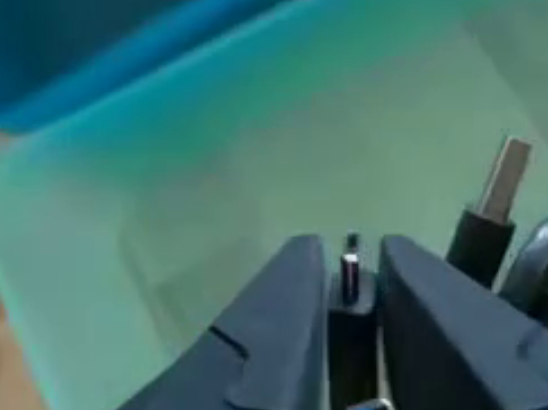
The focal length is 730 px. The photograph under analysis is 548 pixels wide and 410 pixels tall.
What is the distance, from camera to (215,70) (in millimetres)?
195

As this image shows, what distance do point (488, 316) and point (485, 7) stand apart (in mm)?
180

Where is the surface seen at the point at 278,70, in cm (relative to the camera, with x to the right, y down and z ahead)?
(0.1, -4.0, 21.6)

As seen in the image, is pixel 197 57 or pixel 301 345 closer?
pixel 301 345

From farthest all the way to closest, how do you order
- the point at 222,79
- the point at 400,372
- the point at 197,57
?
1. the point at 222,79
2. the point at 197,57
3. the point at 400,372

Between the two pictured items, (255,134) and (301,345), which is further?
(255,134)

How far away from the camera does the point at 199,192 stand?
24.8 centimetres

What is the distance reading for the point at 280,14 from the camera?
18.1cm

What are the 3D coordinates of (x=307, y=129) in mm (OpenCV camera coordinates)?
(11, -26, 243)

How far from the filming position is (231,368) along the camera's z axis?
6.7 cm

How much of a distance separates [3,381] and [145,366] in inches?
2.01

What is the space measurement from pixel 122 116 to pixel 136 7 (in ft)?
0.261

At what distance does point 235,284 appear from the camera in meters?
0.243

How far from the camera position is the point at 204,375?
6.6 centimetres

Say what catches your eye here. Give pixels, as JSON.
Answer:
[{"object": "black USB cable", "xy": [531, 273]}]

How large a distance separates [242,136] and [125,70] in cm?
6.5

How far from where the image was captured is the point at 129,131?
21.0cm

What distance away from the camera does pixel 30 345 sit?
186mm
